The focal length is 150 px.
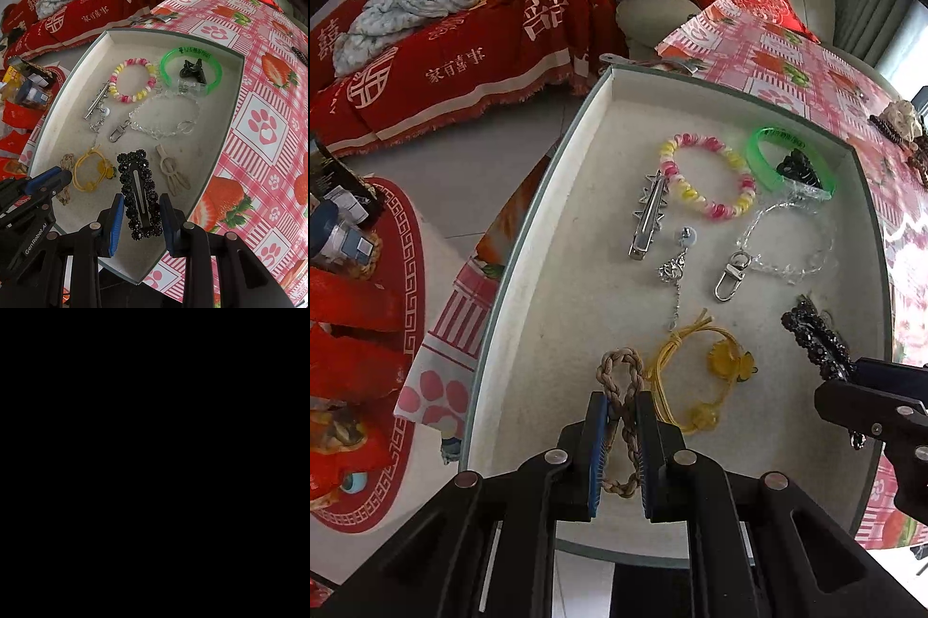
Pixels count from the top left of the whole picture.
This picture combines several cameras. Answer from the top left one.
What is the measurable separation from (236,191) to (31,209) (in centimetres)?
20.7

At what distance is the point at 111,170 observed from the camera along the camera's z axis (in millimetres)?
156

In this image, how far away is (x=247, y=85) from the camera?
0.150m

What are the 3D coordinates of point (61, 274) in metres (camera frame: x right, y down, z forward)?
(-0.046, 0.063, 0.044)

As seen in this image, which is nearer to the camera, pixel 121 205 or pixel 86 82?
pixel 121 205

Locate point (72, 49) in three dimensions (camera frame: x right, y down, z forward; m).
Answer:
(-0.736, -1.014, 0.951)

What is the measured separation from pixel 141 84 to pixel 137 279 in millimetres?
229

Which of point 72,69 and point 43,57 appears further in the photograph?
point 43,57

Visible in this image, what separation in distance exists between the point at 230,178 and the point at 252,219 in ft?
0.201

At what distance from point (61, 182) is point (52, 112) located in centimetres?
10.2

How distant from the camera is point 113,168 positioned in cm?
15.7

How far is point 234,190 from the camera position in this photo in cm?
14.1

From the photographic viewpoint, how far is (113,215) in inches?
3.39

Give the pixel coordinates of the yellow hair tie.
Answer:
(90, 170)

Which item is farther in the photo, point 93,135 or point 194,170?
point 93,135

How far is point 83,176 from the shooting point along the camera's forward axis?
168 millimetres

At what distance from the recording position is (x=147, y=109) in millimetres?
163

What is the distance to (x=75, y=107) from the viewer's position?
187 millimetres
